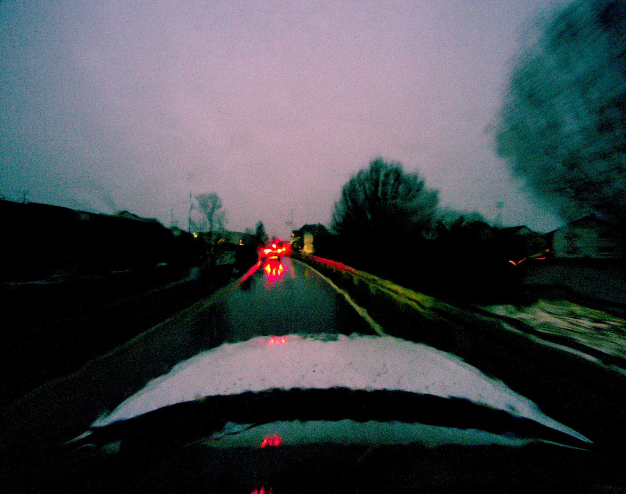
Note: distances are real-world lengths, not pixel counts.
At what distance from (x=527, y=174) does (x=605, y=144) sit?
819mm

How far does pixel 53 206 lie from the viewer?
11.1 metres

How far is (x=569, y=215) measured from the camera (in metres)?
3.89

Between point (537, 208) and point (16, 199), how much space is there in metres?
17.2

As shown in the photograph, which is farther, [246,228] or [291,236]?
[291,236]

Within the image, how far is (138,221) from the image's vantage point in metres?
18.4

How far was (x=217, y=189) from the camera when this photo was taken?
9.75 meters

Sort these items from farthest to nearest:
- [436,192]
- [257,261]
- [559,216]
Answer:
[257,261]
[436,192]
[559,216]

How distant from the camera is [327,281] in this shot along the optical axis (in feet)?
34.5

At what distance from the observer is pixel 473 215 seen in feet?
68.6

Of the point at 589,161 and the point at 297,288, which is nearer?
the point at 589,161

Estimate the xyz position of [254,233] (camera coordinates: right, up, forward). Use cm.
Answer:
(-690, 135, 2581)

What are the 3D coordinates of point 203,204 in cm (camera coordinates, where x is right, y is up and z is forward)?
(-472, 167, 972)

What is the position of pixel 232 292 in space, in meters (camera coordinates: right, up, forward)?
(-2.86, -1.57, 7.94)

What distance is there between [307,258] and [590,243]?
65.8ft

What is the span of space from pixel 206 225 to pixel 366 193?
407 inches

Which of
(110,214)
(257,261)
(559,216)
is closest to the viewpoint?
(559,216)

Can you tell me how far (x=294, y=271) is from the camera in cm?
4257

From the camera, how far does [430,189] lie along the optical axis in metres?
13.2

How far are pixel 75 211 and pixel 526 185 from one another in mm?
18270

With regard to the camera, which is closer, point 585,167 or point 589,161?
point 589,161

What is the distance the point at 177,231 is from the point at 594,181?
3147 centimetres

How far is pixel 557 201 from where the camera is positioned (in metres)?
3.63
